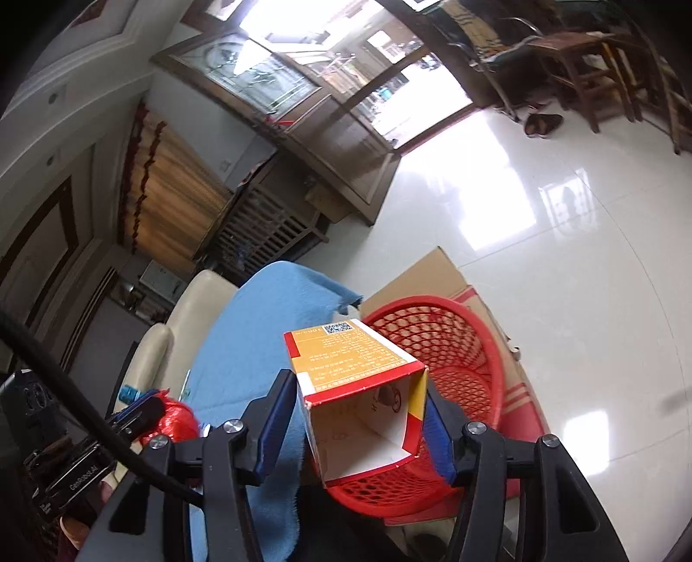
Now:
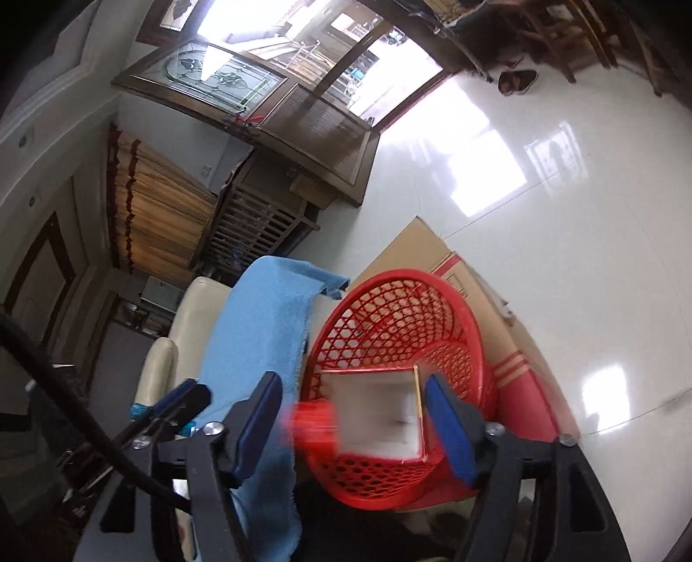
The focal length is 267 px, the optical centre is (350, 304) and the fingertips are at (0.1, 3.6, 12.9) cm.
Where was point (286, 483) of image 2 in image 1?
[290, 486]
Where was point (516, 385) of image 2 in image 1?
[517, 413]
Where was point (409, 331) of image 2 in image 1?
[423, 354]
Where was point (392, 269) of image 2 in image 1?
[421, 294]
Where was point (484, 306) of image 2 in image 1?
[495, 339]
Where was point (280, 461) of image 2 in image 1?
[288, 464]
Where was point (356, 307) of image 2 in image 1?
[378, 325]
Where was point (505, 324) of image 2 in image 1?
[512, 358]
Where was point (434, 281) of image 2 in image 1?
[462, 311]
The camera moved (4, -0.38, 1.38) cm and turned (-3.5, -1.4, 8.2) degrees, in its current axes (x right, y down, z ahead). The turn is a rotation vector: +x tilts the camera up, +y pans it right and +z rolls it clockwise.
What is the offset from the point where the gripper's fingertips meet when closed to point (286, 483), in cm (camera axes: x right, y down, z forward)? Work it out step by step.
Match in image 1: (290, 486)
Lens distortion: too large to triangulate
Depth ≈ 24.7 cm
Right of the camera ≈ -7.3 cm
Down from the camera ≈ 20.2 cm
Offset = (right, down, depth) - fingertips = (-7.3, 20.2, 24.7) - (0.1, 3.6, 12.9) = (-7.4, 16.6, 11.8) cm
If I closed now, would that point be between the fingertips? no
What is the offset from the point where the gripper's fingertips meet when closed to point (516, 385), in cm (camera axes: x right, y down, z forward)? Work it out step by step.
Match in image 1: (517, 413)
Lens distortion: too large to triangulate
Depth ≈ 24.2 cm
Right of the camera ≈ 18.2 cm
Down from the camera ≈ 8.8 cm
Offset = (right, down, depth) - fingertips = (18.2, 8.8, 24.2) - (0.1, 3.6, 12.9) = (18.1, 5.2, 11.3) cm
If I closed now, would that point be between the fingertips? no
